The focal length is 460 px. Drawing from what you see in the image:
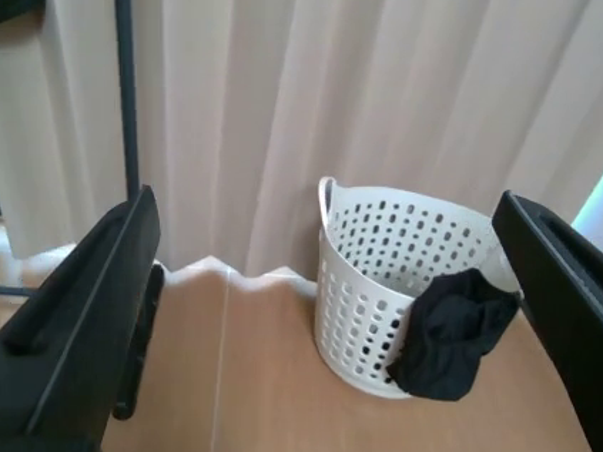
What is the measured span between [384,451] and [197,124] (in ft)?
2.51

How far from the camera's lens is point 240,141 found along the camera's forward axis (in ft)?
3.32

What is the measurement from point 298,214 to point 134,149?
1.585ft

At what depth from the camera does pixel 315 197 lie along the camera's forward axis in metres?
1.10

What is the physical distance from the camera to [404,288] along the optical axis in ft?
3.96

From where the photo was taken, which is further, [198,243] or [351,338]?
[198,243]

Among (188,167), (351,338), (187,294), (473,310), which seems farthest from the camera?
(187,294)

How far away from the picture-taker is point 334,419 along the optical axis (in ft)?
3.08

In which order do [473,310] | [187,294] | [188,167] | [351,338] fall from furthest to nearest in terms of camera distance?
[187,294]
[188,167]
[351,338]
[473,310]

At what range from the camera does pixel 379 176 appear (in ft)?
3.52

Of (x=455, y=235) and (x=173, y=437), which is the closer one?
(x=173, y=437)

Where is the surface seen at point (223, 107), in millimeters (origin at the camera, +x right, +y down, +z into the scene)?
(-167, -255, 999)

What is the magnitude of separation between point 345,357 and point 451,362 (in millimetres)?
248

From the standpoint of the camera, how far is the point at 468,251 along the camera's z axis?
1.07m

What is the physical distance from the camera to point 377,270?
119.9cm

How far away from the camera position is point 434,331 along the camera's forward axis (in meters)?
0.78

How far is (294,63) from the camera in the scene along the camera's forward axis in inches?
34.63

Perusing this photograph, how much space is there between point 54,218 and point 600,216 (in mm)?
1290

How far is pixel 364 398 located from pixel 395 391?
7.4cm

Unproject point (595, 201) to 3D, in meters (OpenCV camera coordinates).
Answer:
(0.695, -0.057, 1.092)

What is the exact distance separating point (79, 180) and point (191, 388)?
0.51 m

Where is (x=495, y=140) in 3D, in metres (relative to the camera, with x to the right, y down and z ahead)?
(0.424, -0.186, 1.012)
